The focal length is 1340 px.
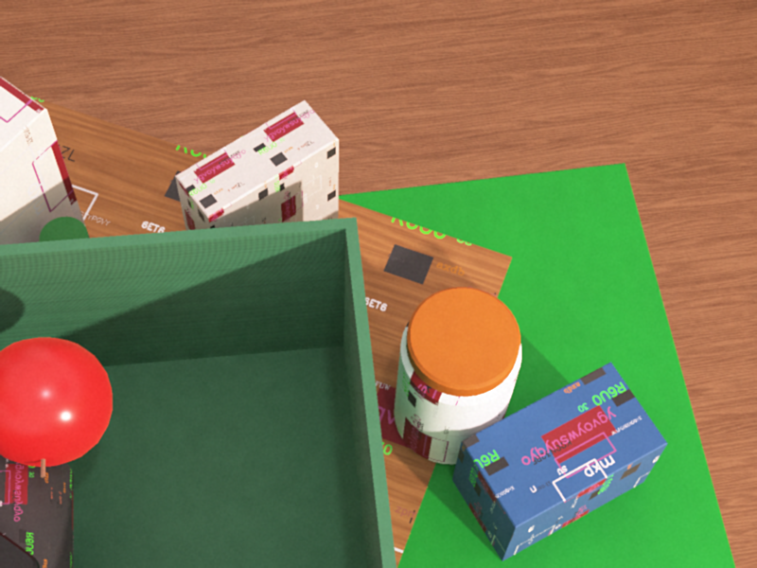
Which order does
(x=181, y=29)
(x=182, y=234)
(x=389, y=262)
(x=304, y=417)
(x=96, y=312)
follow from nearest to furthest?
(x=182, y=234)
(x=96, y=312)
(x=304, y=417)
(x=389, y=262)
(x=181, y=29)

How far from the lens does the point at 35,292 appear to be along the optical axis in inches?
32.44

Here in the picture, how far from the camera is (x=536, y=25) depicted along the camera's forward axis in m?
2.250

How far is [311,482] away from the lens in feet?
2.938

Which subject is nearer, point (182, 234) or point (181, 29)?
point (182, 234)

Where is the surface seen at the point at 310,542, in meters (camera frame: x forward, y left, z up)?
(0.877, 0.044, -0.169)

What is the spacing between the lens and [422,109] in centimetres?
216.5

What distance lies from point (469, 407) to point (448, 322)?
0.175 ft

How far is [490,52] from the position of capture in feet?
7.286

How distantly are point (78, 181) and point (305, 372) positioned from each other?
0.233 meters

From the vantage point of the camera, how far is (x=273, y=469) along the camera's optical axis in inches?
35.40

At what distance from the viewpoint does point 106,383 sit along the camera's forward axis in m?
0.771

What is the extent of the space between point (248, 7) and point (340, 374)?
1.432 m

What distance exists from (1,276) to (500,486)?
32.8 cm

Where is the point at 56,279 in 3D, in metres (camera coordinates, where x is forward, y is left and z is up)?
(0.812, 0.195, 0.003)

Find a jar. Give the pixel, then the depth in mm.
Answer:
(455,370), 798 mm

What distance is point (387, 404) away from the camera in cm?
92.6

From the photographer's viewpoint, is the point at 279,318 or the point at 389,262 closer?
the point at 279,318
